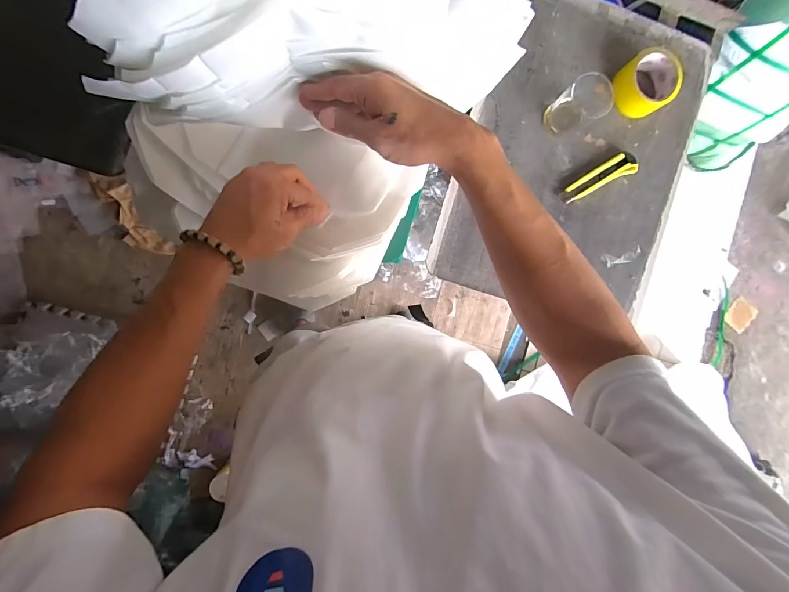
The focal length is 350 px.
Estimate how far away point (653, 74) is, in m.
0.576
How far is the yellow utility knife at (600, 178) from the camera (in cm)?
60.1
